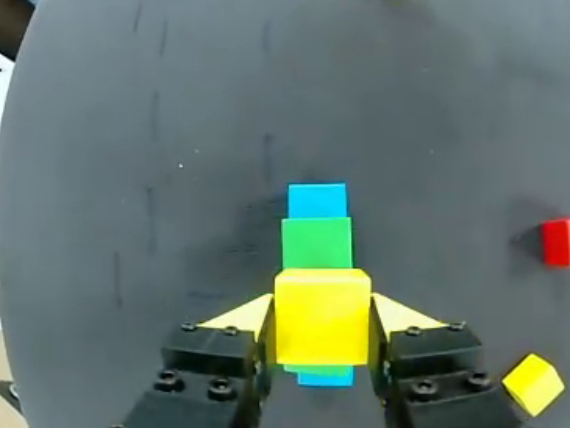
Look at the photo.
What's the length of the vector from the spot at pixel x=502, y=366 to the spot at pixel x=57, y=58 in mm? 464 millimetres
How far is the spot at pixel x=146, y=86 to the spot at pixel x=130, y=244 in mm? I'd say 117 millimetres.
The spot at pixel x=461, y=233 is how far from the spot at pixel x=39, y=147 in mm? I get 349 millimetres.
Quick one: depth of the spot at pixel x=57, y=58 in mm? Maybe 240 millimetres.
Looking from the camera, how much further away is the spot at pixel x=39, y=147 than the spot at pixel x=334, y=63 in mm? Close to 31 millimetres.
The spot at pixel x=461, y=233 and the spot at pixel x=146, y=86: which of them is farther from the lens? The spot at pixel x=146, y=86 is deeper.
